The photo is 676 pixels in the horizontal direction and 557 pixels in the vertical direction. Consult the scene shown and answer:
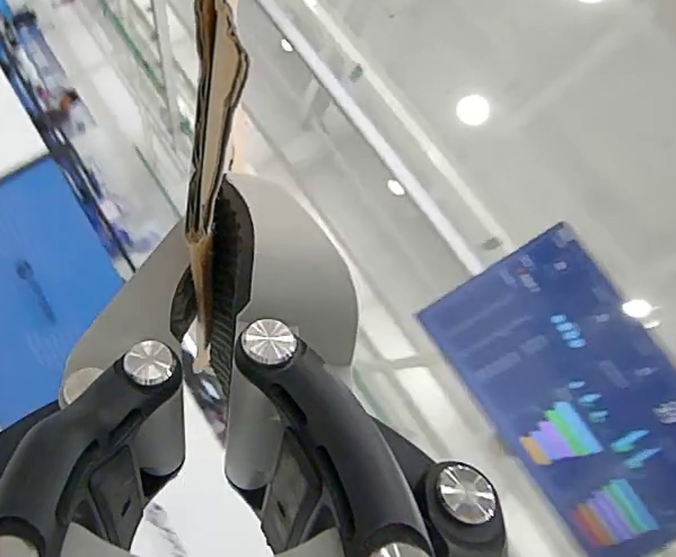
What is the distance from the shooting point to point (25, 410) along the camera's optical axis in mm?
2561

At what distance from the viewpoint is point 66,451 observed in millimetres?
72

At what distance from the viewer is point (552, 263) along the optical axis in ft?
7.80

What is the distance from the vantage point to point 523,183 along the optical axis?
162.18 inches

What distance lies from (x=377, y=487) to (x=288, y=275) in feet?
0.14

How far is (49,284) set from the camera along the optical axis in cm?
271.6

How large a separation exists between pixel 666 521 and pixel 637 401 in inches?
17.01

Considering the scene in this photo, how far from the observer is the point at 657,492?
2.29m

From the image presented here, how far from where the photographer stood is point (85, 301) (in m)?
2.74

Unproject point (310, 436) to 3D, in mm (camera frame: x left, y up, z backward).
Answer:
(5, -23, -81)

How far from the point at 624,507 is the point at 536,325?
0.71 m

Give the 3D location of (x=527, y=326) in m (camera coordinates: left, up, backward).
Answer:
(-0.702, -0.195, -2.330)

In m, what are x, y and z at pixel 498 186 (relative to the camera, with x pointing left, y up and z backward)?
(-1.077, 0.634, -4.088)

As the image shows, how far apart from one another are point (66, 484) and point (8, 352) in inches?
121.11

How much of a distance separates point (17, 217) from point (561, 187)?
3.63m

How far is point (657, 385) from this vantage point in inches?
91.36

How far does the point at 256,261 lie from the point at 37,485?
0.05 m

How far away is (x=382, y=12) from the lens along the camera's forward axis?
172.90 inches
